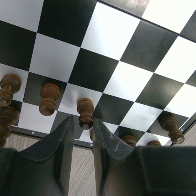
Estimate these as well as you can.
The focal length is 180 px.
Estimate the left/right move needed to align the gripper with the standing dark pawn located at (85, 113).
Right by 0.3 centimetres.
